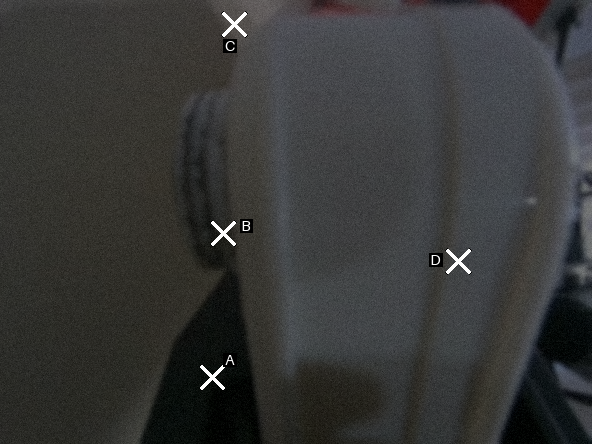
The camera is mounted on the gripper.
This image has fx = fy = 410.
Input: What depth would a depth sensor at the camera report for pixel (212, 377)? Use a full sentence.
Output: Pixel (212, 377) sits 6.2 cm from the camera.
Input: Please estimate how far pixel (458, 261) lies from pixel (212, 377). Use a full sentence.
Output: Between pixel (458, 261) and pixel (212, 377), the distance is 4.0 cm.
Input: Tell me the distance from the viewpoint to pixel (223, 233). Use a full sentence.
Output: Pixel (223, 233) has a depth from the camera of 6.1 cm.
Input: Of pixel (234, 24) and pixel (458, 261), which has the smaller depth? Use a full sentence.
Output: In the depth comparison of pixel (234, 24) and pixel (458, 261), the closer one is pixel (458, 261).
